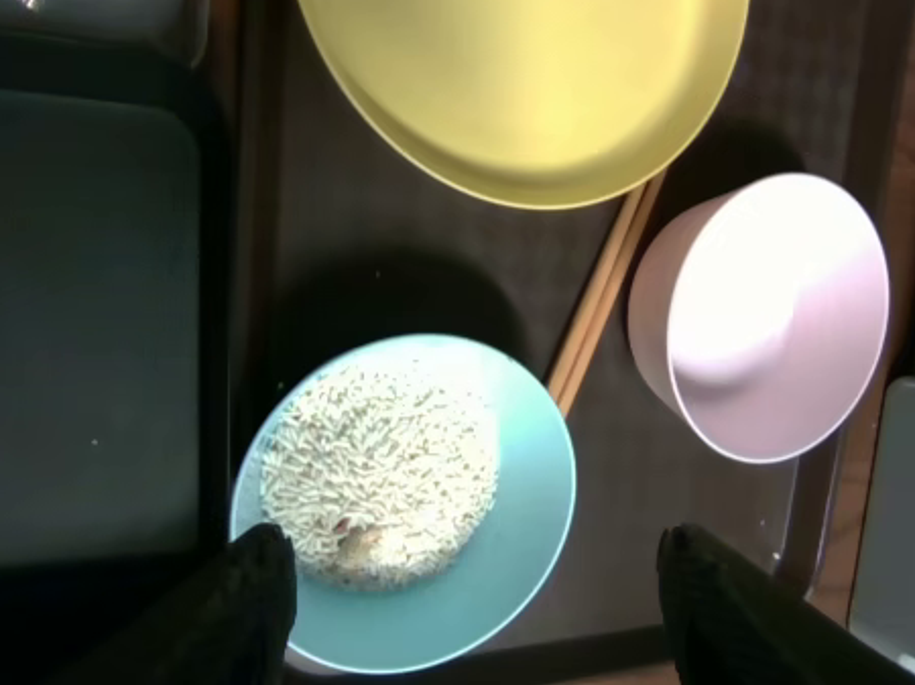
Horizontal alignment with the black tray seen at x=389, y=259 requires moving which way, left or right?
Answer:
Left.
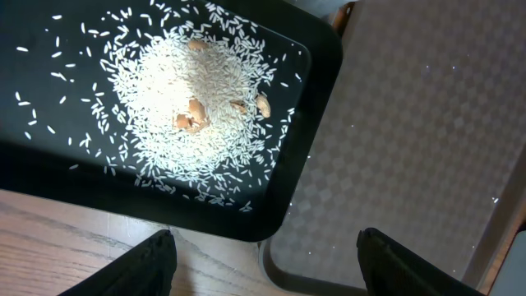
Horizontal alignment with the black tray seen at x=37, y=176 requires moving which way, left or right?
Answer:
Left.
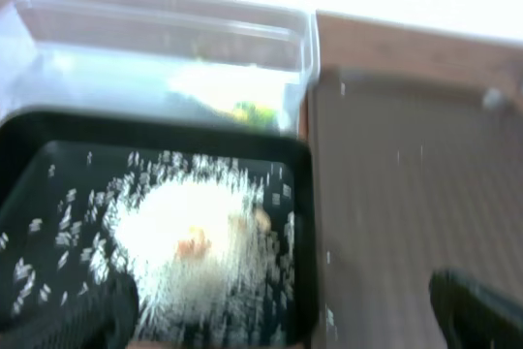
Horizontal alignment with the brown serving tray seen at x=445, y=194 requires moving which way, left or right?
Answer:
Right.
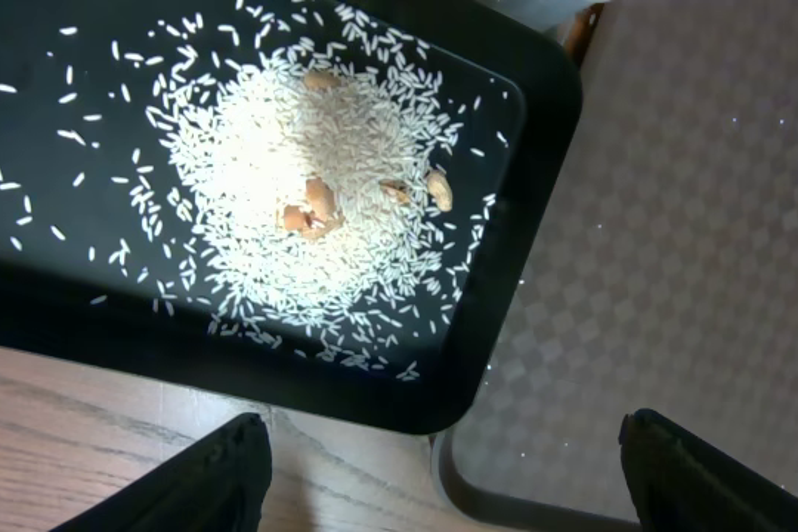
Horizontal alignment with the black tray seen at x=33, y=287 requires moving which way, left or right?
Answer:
Left.
